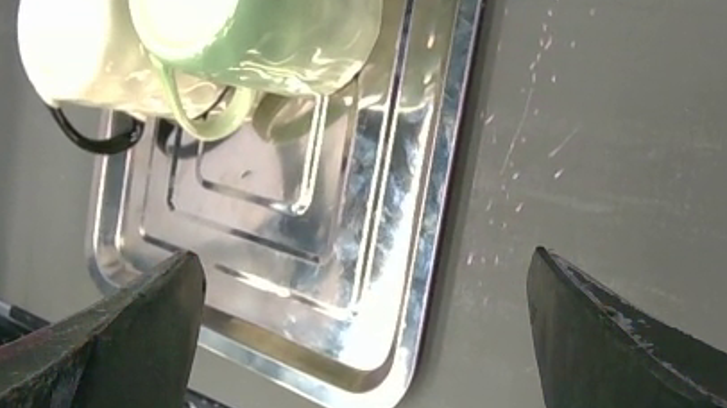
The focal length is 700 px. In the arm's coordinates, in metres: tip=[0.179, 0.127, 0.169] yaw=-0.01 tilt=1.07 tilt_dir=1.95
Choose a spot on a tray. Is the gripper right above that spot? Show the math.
Tray: at (308, 215)
Going straight down, the gripper lands at: (598, 249)
Offset right in the picture ≈ -0.151 m
Offset up in the picture ≈ 0.013 m
Picture right, in the arm's axes = (cos(yaw), sin(yaw)) = (cos(-0.01), sin(-0.01)) = (1.000, -0.010)
Picture up, in the arm's axes = (-sin(yaw), cos(yaw)) = (0.010, 1.000)
Move = offset right × picture right + offset up × picture up = -0.151 × (1.000, -0.010) + 0.013 × (0.010, 1.000) = (-0.151, 0.015) m
New position = tip + move = (0.179, 0.127) + (-0.151, 0.015) = (0.028, 0.142) m
Distance to move = √((-0.151)² + 0.015²) = 0.152 m
Lined up (within 0.02 m)? 0.152 ≥ 0.02, so no
